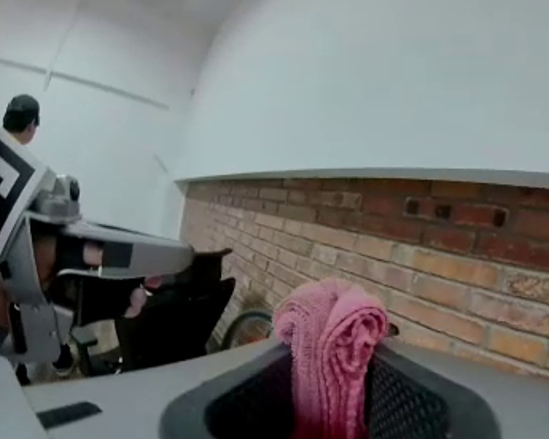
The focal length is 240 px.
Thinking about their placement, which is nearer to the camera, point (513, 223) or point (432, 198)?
point (513, 223)

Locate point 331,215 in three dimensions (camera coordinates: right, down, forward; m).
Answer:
(0.172, -0.012, 0.716)

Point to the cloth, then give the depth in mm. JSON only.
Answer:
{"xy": [331, 379], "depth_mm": 84}

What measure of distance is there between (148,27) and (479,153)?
309.4 centimetres

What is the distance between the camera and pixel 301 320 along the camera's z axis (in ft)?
0.314

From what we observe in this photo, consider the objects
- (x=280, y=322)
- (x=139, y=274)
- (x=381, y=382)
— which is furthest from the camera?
(x=139, y=274)

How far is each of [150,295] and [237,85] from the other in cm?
106.7

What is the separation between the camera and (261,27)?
3.745ft

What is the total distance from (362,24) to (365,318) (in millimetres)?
709

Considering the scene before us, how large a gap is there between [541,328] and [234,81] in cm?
158.2

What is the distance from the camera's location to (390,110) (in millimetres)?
409

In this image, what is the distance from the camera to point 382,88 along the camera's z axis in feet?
1.403

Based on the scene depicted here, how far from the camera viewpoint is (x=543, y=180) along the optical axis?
0.697 ft

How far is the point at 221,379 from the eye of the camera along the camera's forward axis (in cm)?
7.0

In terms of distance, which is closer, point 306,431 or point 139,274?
point 306,431

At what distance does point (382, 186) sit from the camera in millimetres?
575

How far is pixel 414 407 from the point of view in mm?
56

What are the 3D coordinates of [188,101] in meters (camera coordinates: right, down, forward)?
(-0.956, -1.251, 2.470)
